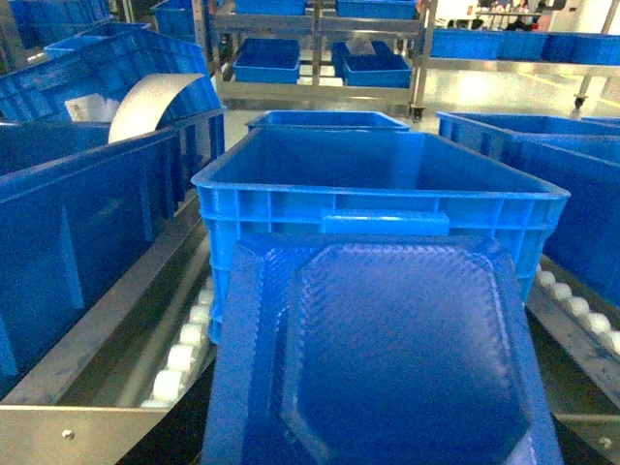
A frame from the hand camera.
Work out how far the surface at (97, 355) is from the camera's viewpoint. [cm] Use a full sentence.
From the lens, the surface at (97, 355) is about 34.0 cm away.
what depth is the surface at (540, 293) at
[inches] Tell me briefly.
The surface at (540, 293) is at a depth of 18.2 in.
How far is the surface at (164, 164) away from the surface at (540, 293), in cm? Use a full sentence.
The segment joining the surface at (164, 164) and the surface at (540, 293) has a length of 57.5 cm.
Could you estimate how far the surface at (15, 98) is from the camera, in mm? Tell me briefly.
The surface at (15, 98) is at a depth of 678 mm.
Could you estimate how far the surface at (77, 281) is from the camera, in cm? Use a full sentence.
The distance between the lens and the surface at (77, 281) is 39.7 cm.
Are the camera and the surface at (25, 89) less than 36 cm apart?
no
